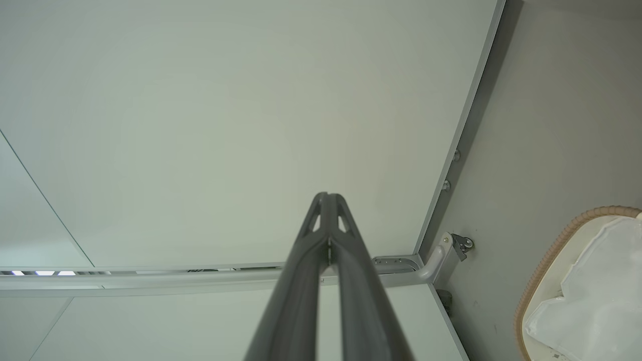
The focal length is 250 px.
Prompt: how far away is the point at x=51, y=201 from the point at x=178, y=224
1. 147.2 cm
2. 55.8 cm
3. 90.6 cm
4. 34.4 cm
Response: 4

Prompt: how far away is the point at x=51, y=201 from the camera in this shot
1. 174.0 cm
2. 40.3 cm
3. 65.7 cm
4. 106.9 cm
Response: 3

Prompt: Tell me the distance from the viewpoint to the point at x=178, y=224.
1. 74.7 cm
2. 35.3 cm
3. 16.7 cm
Response: 1

Prompt: How much greater is the camera distance to the point at x=431, y=306 than to the point at x=518, y=123?
1. 18.7 cm
2. 36.6 cm
Response: 1

